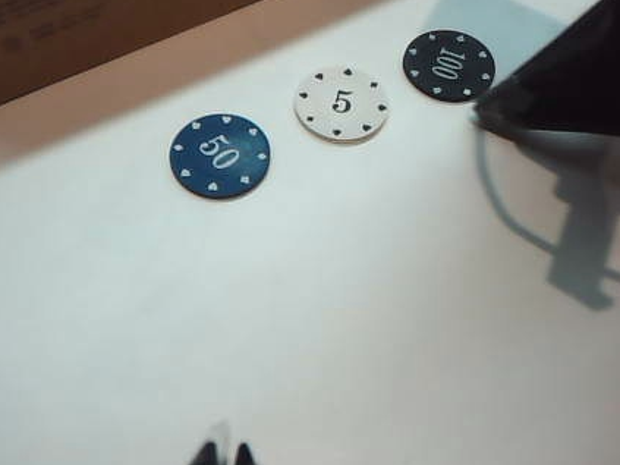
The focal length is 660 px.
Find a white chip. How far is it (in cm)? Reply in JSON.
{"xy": [342, 106], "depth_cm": 26.8}
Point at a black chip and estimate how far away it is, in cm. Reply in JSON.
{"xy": [446, 63], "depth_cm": 28.2}
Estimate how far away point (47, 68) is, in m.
0.263
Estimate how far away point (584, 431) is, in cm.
20.6
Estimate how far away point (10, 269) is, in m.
0.228
